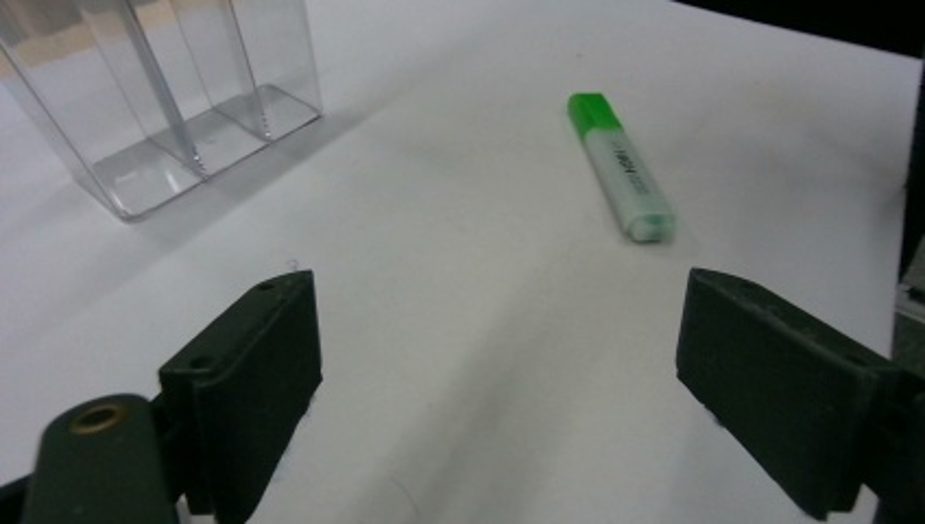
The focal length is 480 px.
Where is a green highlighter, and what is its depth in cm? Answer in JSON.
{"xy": [640, 206], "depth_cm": 23.1}
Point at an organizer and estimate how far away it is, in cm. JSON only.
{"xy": [162, 86], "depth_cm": 20.5}
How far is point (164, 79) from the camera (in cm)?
20.5
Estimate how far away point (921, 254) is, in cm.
24.1
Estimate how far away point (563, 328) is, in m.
0.20
